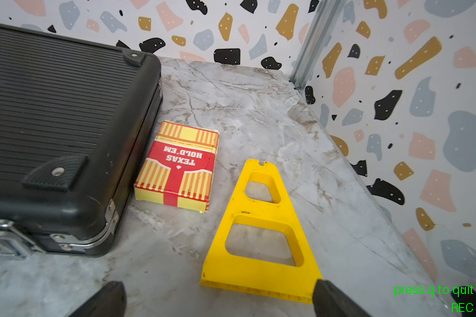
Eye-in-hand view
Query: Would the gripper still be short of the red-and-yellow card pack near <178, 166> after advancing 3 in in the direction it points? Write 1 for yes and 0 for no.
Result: 1
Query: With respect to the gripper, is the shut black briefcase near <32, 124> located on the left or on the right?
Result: Left
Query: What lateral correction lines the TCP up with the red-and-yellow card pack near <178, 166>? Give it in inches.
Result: 1.7 in to the left
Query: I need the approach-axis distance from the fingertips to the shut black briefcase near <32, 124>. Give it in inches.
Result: 3.1 in
